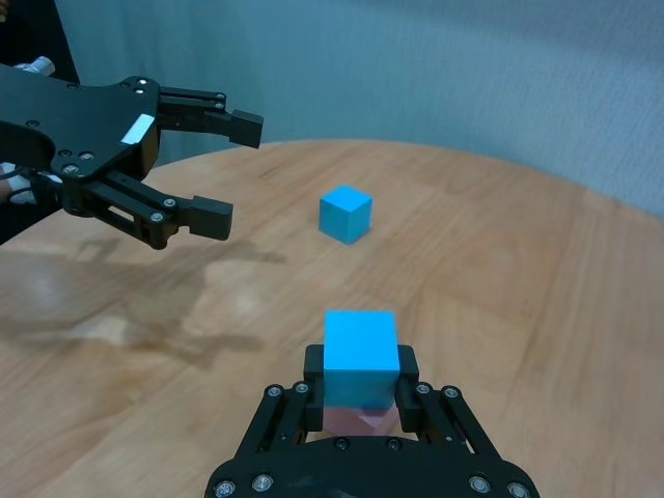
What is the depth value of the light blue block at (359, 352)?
The light blue block at (359, 352) sits about 15.1 cm away.
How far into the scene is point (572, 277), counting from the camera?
Its depth is about 30.2 cm.
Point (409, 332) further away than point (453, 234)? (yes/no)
no
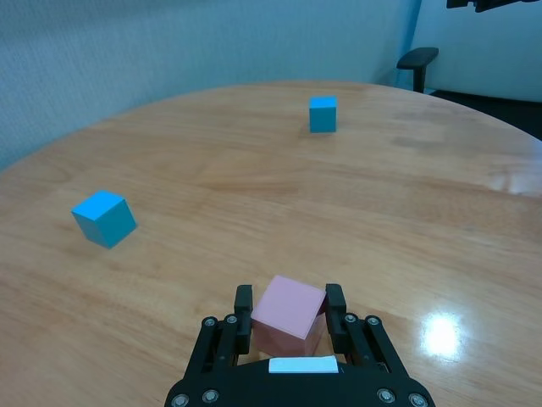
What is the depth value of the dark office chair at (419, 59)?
The dark office chair at (419, 59) sits about 106.2 cm away.
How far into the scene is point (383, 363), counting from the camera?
Its depth is about 12.3 cm.
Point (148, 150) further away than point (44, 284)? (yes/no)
yes
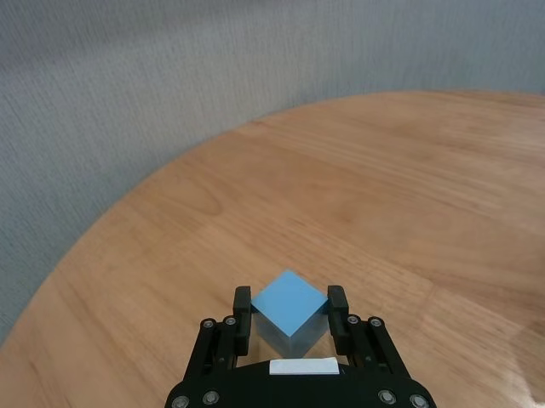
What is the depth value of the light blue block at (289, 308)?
The light blue block at (289, 308) sits about 16.5 cm away.
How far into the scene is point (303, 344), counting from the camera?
Its depth is about 17.0 cm.
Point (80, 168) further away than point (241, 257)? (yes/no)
yes
